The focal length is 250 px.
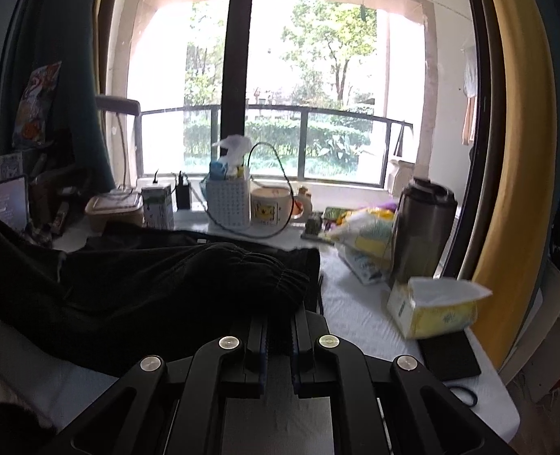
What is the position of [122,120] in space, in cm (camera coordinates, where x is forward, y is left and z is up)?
(179.0, 141.2, 96.9)

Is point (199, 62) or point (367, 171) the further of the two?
point (367, 171)

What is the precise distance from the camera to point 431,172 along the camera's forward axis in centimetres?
195.2

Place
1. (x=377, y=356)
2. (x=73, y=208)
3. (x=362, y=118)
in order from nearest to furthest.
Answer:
(x=377, y=356) < (x=73, y=208) < (x=362, y=118)

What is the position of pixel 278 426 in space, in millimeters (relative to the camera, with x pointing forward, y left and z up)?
(174, 0, -178)

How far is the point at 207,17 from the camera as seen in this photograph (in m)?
1.571

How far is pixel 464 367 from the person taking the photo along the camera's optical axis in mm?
202

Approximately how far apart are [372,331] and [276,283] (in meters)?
0.247

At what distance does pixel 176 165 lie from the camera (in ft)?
7.114

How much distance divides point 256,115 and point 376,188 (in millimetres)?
1282

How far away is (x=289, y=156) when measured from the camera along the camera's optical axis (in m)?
2.180

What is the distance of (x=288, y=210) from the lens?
58.1cm

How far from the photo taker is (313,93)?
1952mm

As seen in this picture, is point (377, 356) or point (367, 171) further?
point (367, 171)

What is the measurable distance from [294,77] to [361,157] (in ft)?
3.096

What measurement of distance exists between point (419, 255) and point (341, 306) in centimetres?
13.6

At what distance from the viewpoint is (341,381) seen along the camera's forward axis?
0.057m

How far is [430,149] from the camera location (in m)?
1.921

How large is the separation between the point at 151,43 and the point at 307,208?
2.293 meters

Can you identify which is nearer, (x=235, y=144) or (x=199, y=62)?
(x=235, y=144)

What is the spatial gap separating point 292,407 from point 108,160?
0.749 metres

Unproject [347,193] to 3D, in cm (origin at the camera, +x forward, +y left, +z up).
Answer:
(222.5, -61.3, 30.5)

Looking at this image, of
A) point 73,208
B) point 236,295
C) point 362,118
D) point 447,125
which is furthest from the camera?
point 362,118
